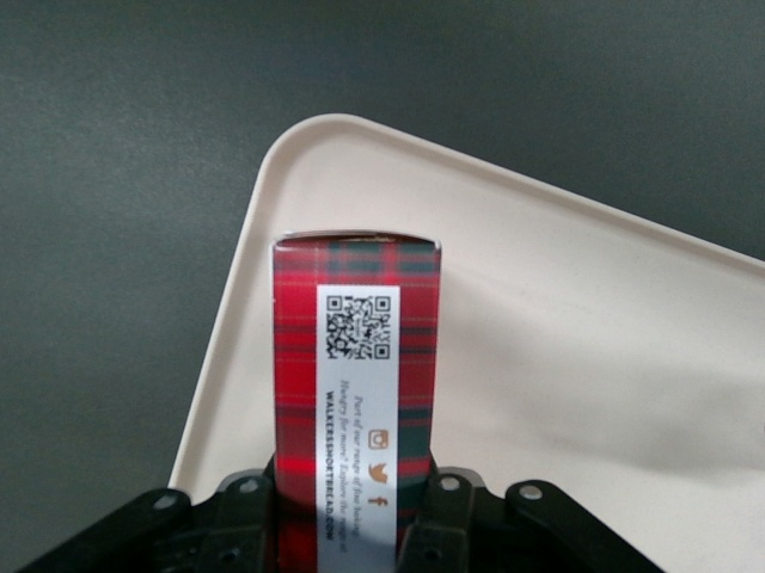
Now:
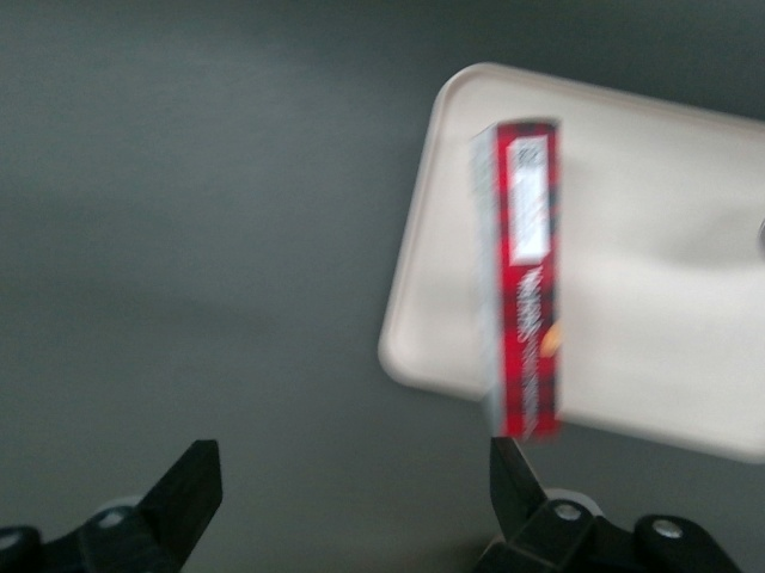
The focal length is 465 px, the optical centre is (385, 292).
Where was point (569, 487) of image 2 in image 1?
out of view
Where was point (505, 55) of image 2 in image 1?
[389, 106]
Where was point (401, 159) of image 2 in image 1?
[192, 263]
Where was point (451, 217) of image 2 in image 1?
hidden
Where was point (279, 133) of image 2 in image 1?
out of view
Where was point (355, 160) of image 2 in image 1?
[102, 257]
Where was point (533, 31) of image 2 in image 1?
[439, 74]
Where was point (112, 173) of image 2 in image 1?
out of view
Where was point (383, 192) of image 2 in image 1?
[153, 321]
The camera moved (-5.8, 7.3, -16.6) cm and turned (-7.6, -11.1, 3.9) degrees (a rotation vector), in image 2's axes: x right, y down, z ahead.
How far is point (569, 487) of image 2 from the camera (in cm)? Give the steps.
Match in image 1: out of view, so can't triangulate
Estimated depth ≈ 43.6 cm
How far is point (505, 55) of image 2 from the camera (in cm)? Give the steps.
Match in image 1: (389, 106)
Lens distortion: small
With the camera's turn undone = (389, 106) rotated by (7.6, 11.1, -3.9) degrees = (468, 22)
Disparity in x = 468 - 505 = -37 px
Pixels from centre = 468 - 385 = 83 px
Depth = (focal length * move right - pixels from centre * move ahead) / disparity = (465 * (-5.8) - 83 * (-16.6)) / (-37) = (-2697 - (-1377.8)) / (-37) = -1319.2 / (-37) = 35.7 cm
